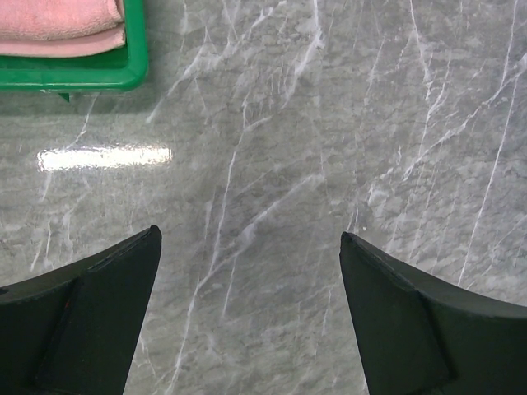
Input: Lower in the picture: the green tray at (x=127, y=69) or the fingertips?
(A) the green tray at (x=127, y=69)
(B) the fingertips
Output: B
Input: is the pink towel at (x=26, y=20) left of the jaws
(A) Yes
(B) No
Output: A
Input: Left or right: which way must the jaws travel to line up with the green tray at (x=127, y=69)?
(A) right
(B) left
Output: B
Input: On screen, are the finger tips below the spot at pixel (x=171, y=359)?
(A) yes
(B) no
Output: B
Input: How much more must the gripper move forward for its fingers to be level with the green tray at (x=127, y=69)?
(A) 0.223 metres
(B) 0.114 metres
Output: B
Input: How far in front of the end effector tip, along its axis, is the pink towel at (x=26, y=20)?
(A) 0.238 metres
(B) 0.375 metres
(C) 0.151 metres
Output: C
